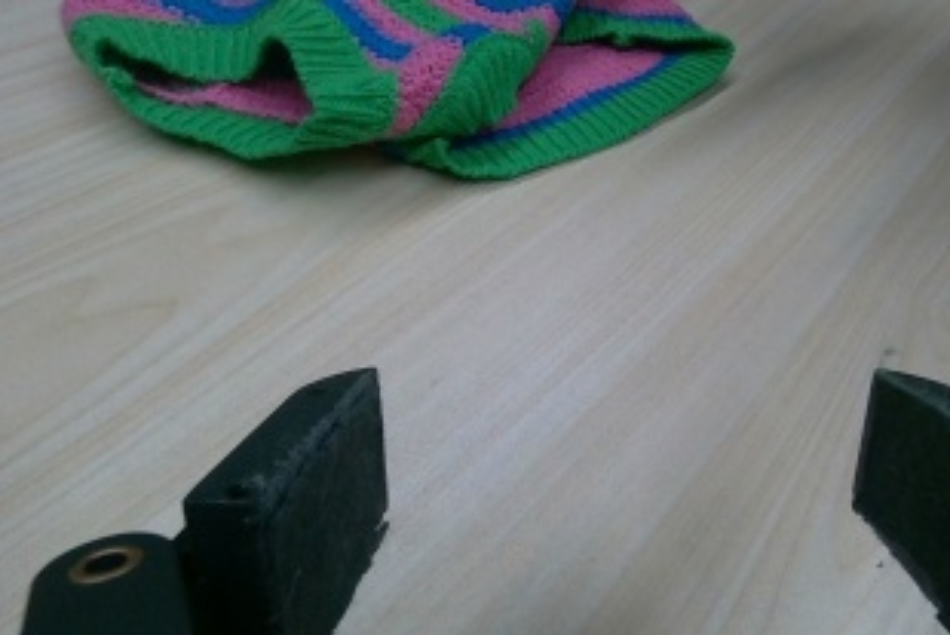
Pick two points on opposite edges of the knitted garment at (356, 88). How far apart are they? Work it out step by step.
Physical size ≈ 20.7 cm
Endpoints: (108, 88), (706, 88)
Size in pixels = 706 − 108 = 598 px
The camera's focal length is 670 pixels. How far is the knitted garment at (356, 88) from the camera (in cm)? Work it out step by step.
Distance from the camera = focal length × physical size ÷ size in pixels = 670 × 20.7 ÷ 598 = 23.2 cm
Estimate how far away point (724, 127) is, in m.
0.253
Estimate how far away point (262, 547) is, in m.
0.065
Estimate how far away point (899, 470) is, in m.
0.083
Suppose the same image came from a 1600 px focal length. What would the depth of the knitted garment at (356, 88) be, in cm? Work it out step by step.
Distance from the camera = focal length × physical size ÷ size in pixels = 1600 × 20.7 ÷ 598 = 55.4 cm
